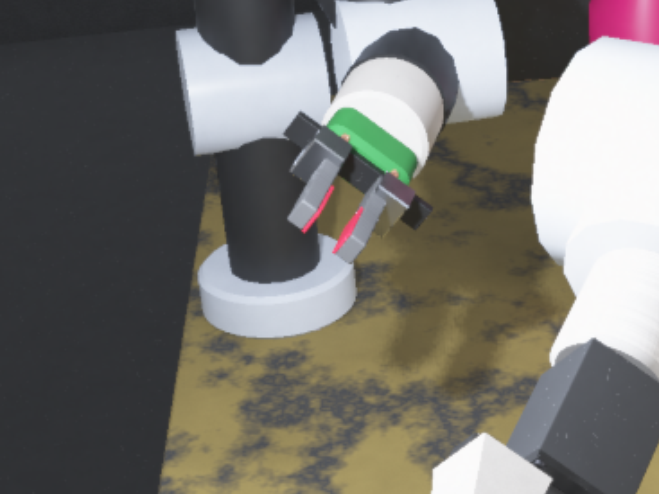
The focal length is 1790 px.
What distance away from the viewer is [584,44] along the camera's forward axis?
4.460 ft

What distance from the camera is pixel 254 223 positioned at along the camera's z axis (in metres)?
1.282

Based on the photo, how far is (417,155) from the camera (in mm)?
1034

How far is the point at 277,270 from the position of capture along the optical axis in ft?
4.257

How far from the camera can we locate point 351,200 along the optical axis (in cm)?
150.0

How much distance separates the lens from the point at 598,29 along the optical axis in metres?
1.170
